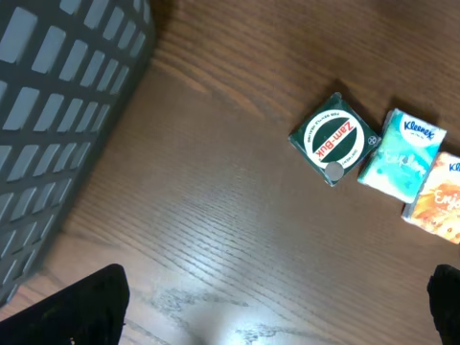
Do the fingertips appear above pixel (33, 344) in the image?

Yep.

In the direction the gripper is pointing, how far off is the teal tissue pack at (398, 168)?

Approx. 18.3 cm.

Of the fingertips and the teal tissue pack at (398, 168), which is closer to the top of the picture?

The teal tissue pack at (398, 168).

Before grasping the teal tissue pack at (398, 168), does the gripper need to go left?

nope

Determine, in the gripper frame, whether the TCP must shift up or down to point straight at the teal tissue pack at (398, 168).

Down.

